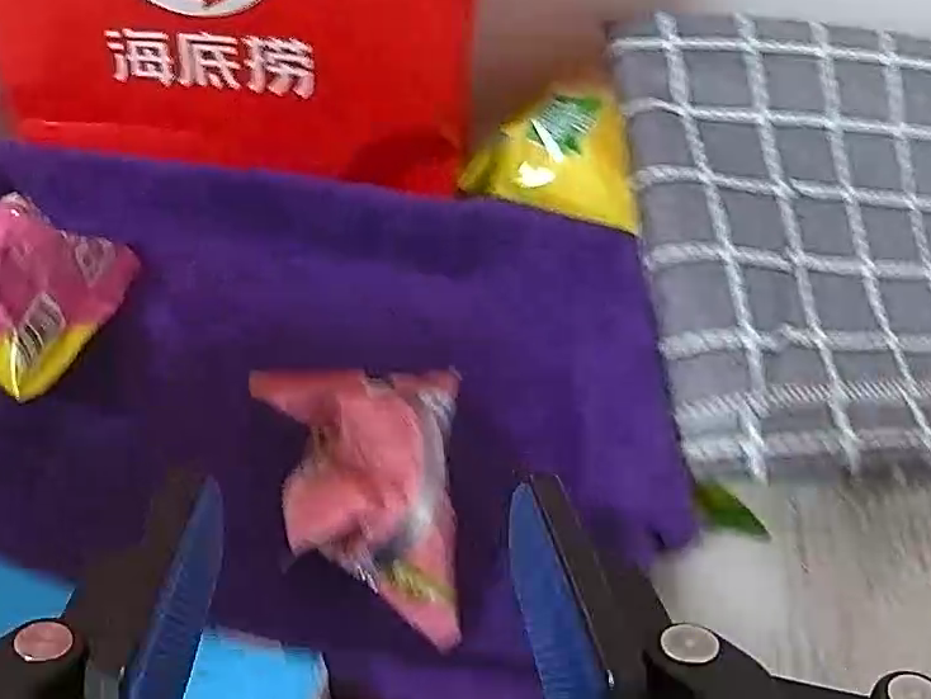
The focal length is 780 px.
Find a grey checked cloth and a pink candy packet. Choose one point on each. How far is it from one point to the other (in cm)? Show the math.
Grey checked cloth: at (889, 248), depth ≈ 31.4 cm
Pink candy packet: at (367, 494), depth ≈ 23.3 cm
Offset across the image ≈ 26.4 cm
Depth offset = 31.4 - 23.3 = 8.1 cm
Distance = √(offset across the image² + depth offset²) = √(26.4² + 8.1²) = 27.6 cm
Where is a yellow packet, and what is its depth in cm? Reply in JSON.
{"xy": [565, 161], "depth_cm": 34.8}
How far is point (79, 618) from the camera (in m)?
0.08
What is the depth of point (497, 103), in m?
0.44
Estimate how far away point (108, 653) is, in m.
0.07
